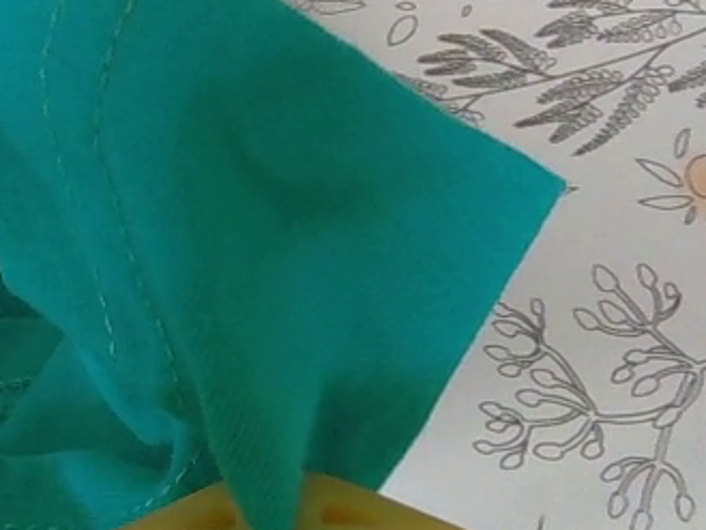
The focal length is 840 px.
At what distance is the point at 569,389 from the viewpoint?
18.1 cm

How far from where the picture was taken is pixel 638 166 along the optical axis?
18.8 cm

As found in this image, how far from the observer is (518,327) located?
18.3 cm

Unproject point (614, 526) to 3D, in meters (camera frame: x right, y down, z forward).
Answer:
(0.052, 0.052, 0.177)

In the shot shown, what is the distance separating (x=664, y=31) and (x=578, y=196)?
0.144ft

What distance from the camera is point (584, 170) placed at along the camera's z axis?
188mm

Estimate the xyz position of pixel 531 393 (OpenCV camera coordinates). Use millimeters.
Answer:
(36, 26, 181)

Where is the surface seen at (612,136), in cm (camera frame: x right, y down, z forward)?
(5.7, -2.9, 19.0)

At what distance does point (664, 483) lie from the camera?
178 millimetres

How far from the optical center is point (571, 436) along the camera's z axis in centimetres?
18.0

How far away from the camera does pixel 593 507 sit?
0.583 feet

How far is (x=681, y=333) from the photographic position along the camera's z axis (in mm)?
183

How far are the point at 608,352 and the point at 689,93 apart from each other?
0.06 metres

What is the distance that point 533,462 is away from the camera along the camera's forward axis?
0.18 meters
